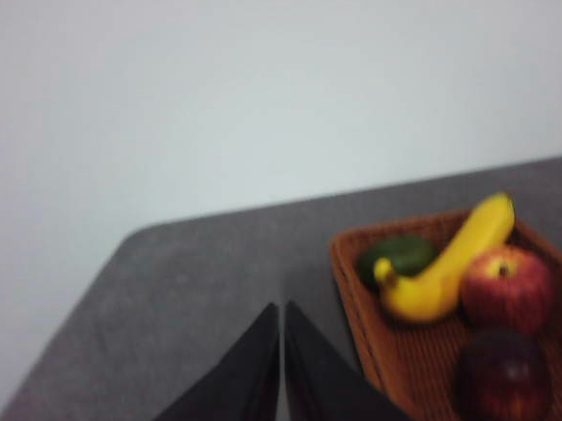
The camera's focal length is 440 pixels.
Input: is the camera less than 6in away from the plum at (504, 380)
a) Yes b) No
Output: b
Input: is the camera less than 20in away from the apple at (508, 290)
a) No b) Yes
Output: b
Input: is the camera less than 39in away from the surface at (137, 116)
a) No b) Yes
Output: b
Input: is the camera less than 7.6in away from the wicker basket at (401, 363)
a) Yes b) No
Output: b
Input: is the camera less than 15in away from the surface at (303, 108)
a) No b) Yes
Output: a
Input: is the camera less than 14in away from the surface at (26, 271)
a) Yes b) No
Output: b
